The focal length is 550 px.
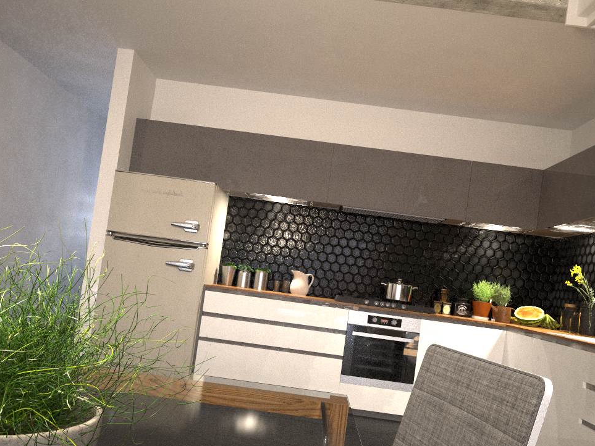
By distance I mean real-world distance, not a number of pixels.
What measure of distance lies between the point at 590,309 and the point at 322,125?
9.03 ft

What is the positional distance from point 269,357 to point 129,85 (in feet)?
8.25

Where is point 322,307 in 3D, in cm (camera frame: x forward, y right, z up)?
(440, 20, -68)

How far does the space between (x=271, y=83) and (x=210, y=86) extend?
65 centimetres

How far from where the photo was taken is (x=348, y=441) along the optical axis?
107 cm

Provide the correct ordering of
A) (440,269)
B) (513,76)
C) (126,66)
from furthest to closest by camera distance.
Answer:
1. (440,269)
2. (126,66)
3. (513,76)

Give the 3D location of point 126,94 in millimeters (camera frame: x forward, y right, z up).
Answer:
(4604, -1410, 1058)

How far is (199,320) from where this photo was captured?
441 centimetres

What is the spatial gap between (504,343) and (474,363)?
3.54m

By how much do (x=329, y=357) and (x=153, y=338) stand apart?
1408mm

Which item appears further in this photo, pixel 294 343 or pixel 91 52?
pixel 91 52

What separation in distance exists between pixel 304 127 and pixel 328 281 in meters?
1.45

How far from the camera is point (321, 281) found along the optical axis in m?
5.01

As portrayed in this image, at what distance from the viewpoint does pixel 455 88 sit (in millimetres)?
4481

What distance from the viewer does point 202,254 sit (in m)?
4.38

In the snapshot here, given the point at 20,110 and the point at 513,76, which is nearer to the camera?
the point at 513,76

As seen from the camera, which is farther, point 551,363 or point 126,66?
point 126,66

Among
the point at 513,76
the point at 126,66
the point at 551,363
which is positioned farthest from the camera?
the point at 126,66

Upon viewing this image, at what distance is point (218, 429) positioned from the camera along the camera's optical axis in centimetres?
105

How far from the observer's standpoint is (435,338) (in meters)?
4.34

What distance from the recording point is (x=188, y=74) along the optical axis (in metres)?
5.04

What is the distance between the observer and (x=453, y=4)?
3.24 m

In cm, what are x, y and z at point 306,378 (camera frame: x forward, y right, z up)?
(434, 7, -126)
